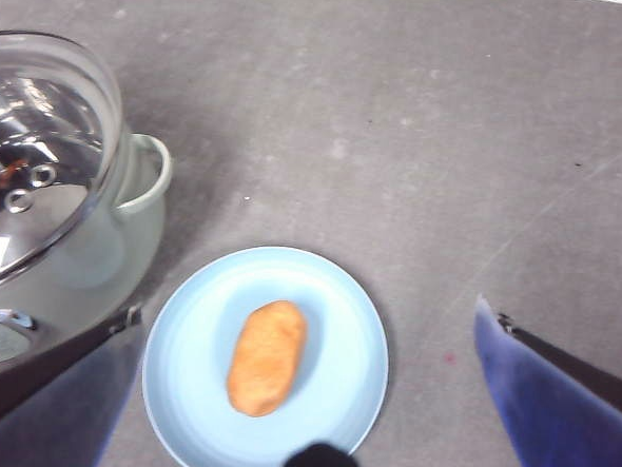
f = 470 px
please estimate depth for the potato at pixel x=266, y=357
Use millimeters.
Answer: 357
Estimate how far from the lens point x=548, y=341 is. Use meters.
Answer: 0.417
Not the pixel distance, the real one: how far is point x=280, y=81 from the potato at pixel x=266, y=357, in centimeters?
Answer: 35.0
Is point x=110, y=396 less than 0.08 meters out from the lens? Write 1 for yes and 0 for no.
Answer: 0
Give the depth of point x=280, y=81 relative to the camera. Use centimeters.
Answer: 57.2
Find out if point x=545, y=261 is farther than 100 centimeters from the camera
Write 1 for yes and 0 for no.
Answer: 0
